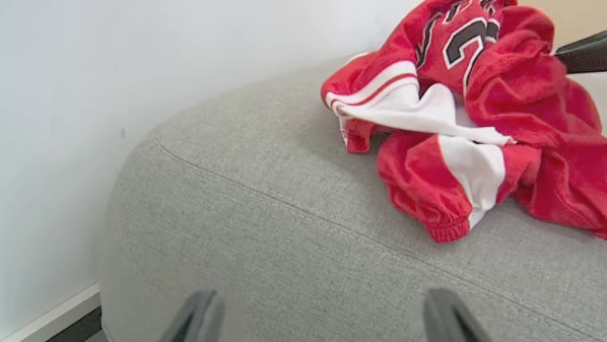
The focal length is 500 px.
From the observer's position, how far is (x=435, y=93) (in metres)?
0.36

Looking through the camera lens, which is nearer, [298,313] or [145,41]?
[298,313]

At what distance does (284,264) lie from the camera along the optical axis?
0.35 m

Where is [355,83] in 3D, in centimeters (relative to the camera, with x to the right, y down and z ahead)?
(4.0, -6.5, 39.3)

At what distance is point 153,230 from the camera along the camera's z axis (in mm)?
396

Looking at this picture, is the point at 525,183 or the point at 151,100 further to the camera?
the point at 151,100

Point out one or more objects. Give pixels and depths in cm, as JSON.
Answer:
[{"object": "clothing", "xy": [512, 113], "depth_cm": 34.0}, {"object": "seat", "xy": [337, 339], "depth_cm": 33.1}]

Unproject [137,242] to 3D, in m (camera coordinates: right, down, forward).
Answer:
(-0.137, 0.058, 0.406)

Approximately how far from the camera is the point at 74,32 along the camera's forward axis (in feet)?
1.58

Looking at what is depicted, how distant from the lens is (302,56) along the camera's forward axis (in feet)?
2.96

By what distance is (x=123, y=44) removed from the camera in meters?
0.54

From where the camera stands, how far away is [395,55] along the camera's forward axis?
1.250 feet

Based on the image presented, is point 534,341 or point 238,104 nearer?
point 534,341

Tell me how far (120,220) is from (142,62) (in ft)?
0.73

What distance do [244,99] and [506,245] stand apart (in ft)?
0.85

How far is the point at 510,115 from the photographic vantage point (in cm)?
33.9

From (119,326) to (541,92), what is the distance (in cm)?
39.7

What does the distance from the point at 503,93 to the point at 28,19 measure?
38.1 centimetres
